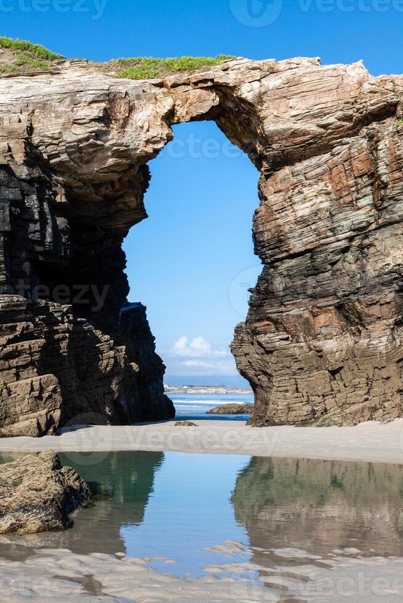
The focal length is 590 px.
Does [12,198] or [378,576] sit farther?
[12,198]

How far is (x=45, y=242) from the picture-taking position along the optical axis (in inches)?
1248

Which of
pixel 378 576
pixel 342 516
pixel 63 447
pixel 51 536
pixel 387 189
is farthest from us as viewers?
pixel 387 189

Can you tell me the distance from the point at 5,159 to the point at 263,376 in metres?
17.4

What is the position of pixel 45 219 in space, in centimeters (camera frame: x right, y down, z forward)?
(-840, -442, 3198)

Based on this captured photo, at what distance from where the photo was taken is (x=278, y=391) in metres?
29.4

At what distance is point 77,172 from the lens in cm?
3344

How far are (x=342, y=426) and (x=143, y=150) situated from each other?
1772cm

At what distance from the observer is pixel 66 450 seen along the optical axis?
66.1 ft

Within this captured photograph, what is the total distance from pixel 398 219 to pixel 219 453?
14.8 m

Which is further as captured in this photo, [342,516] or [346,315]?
[346,315]

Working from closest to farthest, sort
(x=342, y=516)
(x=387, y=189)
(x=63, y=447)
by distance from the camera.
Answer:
(x=342, y=516), (x=63, y=447), (x=387, y=189)

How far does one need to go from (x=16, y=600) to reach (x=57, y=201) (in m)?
29.3

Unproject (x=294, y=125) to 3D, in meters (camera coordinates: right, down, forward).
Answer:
(4.85, -9.17, 30.89)

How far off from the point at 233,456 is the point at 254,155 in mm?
21015

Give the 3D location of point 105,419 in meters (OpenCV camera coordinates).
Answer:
(-4.97, 6.11, 30.64)

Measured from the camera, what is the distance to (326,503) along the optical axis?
12125 mm

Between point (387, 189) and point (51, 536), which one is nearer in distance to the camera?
point (51, 536)

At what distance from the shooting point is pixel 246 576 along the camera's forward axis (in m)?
7.23

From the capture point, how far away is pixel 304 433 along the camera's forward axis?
81.8 feet

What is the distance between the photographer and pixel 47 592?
6.42 metres

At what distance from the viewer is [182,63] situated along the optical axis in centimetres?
3412

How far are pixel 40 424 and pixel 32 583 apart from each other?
1793cm
